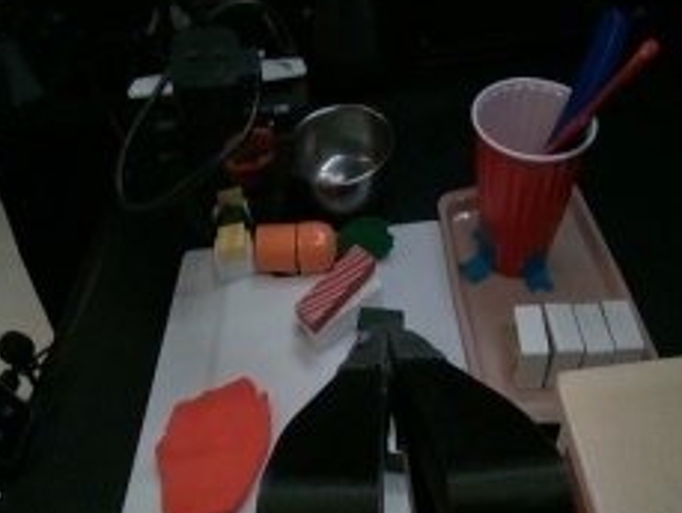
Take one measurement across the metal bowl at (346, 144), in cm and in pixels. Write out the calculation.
Physical size: about 11.7 cm
Edge pixels: (315, 199), (359, 104)
Size in pixels = sqrt((359 - 315)^2 + (199 - 104)^2) = 105 px
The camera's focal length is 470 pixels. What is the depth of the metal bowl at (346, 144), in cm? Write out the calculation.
Depth = focal length * physical size / size in pixels = 470 * 11.7 / 105 = 52.4 cm
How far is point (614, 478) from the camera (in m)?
0.215
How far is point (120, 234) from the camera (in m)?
0.518
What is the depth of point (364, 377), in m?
0.107
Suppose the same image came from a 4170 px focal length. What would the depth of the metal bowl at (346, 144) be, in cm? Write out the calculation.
Depth = focal length * physical size / size in pixels = 4170 * 11.7 / 105 = 464.7 cm
